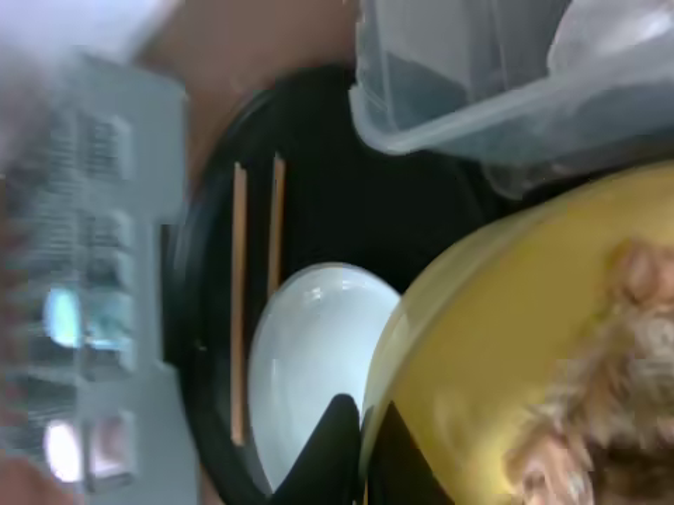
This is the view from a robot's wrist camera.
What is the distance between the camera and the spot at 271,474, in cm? 36
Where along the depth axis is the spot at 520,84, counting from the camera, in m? 0.22
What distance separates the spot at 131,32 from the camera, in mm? 596
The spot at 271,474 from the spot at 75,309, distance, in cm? 24
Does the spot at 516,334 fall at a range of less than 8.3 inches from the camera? Yes
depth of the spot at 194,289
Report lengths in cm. 46
